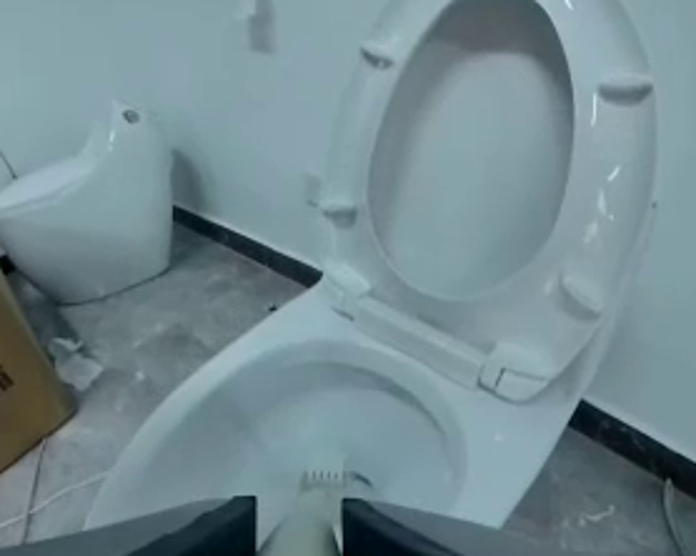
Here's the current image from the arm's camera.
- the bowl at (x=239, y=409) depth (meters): 0.44
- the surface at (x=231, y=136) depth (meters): 1.17
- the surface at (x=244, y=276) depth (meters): 1.33
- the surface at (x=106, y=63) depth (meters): 1.42
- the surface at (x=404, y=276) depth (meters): 0.44
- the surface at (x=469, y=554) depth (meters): 0.06
